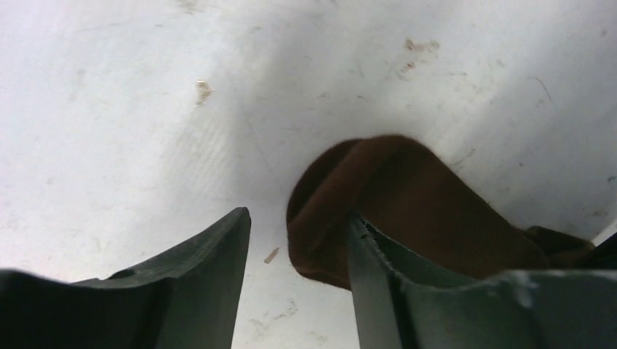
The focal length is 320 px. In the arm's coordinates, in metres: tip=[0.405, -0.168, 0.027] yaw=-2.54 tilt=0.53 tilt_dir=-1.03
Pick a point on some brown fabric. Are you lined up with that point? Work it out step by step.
Brown fabric: pixel (380, 176)
Going straight down, the gripper lands at: (296, 201)
Gap right in the image ≈ 0.041 m
Gap up in the image ≈ 0.016 m
Image right, in the arm's axes = (cos(yaw), sin(yaw)) = (cos(-2.54), sin(-2.54)) = (-0.824, -0.566)
Image up, in the arm's axes = (-sin(yaw), cos(yaw)) = (0.566, -0.824)
Move = gap right × image right + gap up × image up = 0.041 × (-0.824, -0.566) + 0.016 × (0.566, -0.824) = (-0.025, -0.036) m
New position = tip + move = (0.405, -0.168) + (-0.025, -0.036) = (0.380, -0.204) m
Length of the move = √((-0.025)² + (-0.036)²) = 0.044 m
Lined up (within 0.02 m)? 0.044 ≥ 0.02, so no
